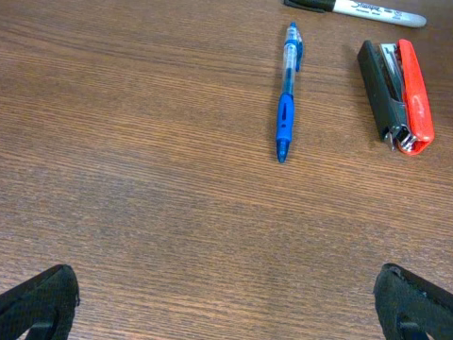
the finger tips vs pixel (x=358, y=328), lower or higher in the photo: Higher.
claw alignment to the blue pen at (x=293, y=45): Right: 2.1in and up: 2.1in.
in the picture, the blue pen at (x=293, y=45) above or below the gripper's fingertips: Above.
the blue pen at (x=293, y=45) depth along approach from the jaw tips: 8.1in.
